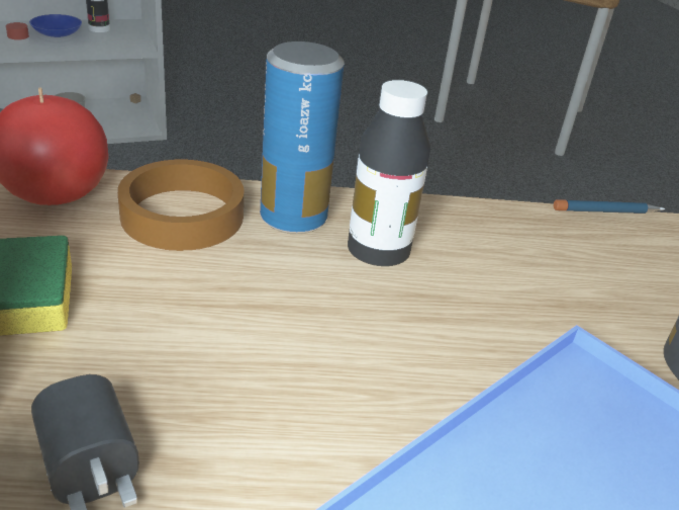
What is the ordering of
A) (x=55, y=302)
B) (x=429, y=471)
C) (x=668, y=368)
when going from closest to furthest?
(x=429, y=471) → (x=55, y=302) → (x=668, y=368)

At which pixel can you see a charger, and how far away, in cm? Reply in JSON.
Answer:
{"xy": [85, 441], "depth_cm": 32.5}

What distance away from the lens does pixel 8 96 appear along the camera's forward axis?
6.505ft

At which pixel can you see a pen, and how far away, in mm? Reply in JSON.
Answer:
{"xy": [604, 206], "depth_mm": 618}

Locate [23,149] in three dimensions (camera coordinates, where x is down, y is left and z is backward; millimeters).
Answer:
(-73, 217, -495)

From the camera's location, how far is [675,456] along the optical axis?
1.312 feet

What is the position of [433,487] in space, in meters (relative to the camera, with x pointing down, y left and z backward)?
(0.119, -0.049, -0.367)

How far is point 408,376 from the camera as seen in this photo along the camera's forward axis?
43.5 cm

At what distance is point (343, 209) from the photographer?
1.915 feet

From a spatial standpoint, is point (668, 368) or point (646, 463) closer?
point (646, 463)

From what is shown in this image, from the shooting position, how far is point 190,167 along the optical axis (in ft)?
1.873

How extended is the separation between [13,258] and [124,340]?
0.290ft

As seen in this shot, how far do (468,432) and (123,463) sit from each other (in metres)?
0.184

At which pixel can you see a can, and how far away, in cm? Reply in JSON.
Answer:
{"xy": [299, 135], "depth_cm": 49.5}

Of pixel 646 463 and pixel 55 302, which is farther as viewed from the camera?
pixel 55 302

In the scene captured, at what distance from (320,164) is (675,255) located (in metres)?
0.301

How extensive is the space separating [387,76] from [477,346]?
7.022 feet

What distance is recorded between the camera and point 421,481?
36.9 cm

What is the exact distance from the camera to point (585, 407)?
0.424 meters

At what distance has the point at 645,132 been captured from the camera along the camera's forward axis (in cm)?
232.7
